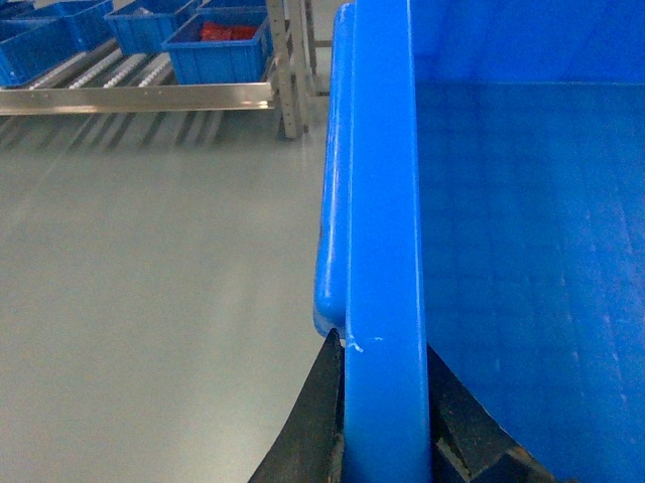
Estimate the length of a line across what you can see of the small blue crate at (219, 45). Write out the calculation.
True size ~ 40.4 cm
Edge pixels: (164, 47), (271, 44)
Size in pixels = sqrt((271 - 164)**2 + (47 - 44)**2) = 107 px
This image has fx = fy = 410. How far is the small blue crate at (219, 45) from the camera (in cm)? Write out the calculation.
Distance from the camera = focal length * true size / size in pixels = 410 * 40.4 / 107 = 154.8 cm
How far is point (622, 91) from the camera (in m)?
0.294
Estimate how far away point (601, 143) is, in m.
0.278
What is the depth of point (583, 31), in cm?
26.2
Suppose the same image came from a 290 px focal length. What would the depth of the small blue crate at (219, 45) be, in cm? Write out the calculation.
Distance from the camera = focal length * true size / size in pixels = 290 * 40.4 / 107 = 109.5 cm
